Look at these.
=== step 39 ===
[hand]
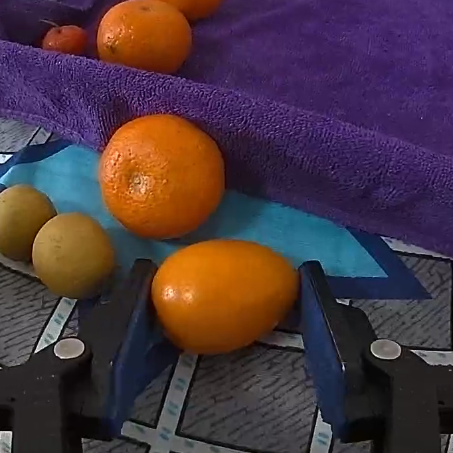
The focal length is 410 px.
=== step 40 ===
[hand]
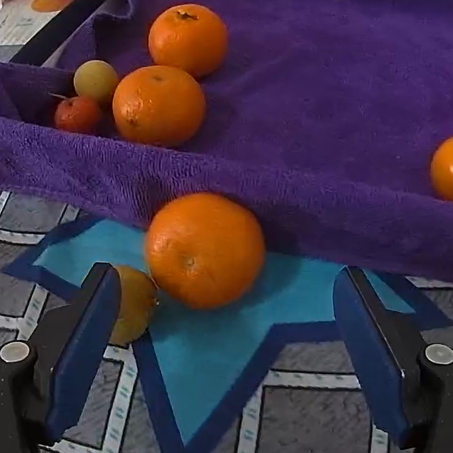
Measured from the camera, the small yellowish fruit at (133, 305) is 12.7 centimetres away.
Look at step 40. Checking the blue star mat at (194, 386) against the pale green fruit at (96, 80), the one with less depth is the blue star mat.
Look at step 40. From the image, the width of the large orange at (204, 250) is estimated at 3.9 centimetres.
